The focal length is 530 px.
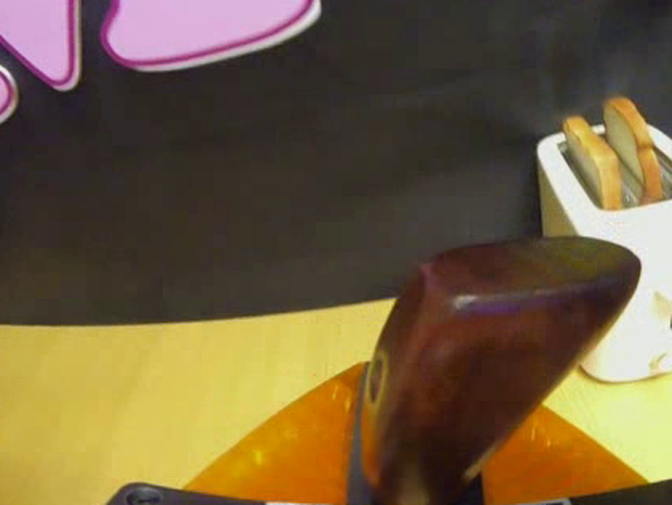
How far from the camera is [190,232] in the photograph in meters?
0.467

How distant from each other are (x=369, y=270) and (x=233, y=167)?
0.190 m

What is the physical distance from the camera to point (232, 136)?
382 millimetres

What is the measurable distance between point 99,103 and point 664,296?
42.7 centimetres

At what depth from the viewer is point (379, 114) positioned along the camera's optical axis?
14.93 inches

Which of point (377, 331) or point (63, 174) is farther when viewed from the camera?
point (377, 331)

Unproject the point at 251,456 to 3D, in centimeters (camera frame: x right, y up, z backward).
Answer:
(-1.9, -5.1, -10.3)

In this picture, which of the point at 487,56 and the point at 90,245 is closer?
the point at 487,56

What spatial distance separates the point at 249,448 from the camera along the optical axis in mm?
106

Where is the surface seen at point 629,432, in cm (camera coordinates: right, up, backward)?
(21.3, -17.0, -32.7)

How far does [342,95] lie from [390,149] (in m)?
0.071

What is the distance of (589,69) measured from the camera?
0.364 meters

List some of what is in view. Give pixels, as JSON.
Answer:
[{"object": "white toaster", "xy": [648, 261]}, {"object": "dark wooden spoon", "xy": [489, 349]}]

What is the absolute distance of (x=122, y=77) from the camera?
0.326 m

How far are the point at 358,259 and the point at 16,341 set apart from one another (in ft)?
1.705

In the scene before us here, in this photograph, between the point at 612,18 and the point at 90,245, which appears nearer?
the point at 612,18

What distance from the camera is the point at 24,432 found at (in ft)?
1.571

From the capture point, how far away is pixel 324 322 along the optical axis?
1.808ft
